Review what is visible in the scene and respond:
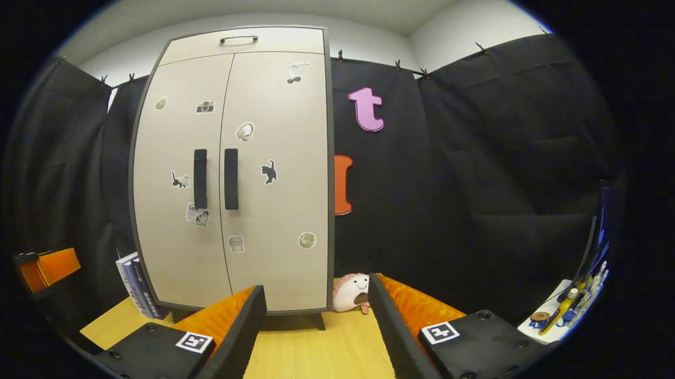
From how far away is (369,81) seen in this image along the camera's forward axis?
46.77 inches

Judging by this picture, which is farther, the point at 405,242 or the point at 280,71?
the point at 405,242

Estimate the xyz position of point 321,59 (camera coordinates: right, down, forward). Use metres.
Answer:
(-0.032, -0.421, 0.494)

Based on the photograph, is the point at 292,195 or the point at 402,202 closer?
the point at 292,195

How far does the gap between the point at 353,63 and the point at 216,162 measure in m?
1.205

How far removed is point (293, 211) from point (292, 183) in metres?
0.076

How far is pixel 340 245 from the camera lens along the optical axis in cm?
111.9

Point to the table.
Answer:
[309,368]

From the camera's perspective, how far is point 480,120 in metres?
0.789

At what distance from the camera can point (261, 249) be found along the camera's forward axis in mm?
471

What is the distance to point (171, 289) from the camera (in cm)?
38.9

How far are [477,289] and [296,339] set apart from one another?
2.848ft

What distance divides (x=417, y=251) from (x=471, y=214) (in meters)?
0.430

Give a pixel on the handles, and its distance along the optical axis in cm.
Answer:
(201, 179), 37.7 cm

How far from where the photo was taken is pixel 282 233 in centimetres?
48.4

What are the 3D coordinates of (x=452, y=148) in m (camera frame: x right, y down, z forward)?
(0.609, -0.244, 0.971)

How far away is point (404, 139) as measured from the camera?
123.7 cm

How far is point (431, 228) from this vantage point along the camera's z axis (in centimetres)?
110.0

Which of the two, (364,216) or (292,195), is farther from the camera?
(364,216)
